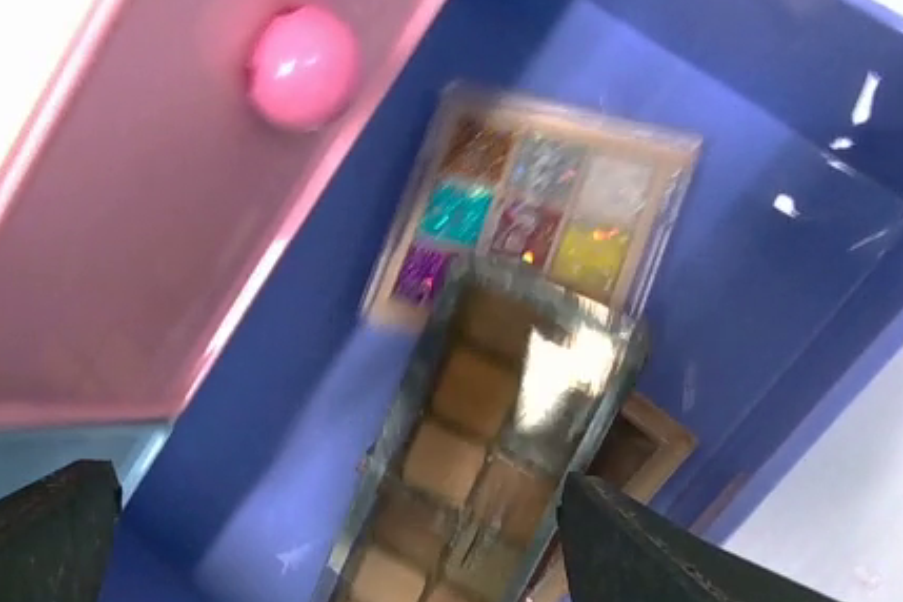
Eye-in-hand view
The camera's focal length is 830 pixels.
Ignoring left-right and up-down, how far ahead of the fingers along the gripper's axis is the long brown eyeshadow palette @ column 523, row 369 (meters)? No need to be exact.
0.05 meters
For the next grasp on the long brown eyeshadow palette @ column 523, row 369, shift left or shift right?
Right
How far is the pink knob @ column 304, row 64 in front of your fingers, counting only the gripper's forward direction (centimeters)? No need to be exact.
4 centimeters
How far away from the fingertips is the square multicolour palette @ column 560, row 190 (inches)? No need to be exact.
4 inches
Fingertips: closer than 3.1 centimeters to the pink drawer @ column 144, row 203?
No
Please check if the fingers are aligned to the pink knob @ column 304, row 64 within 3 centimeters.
No
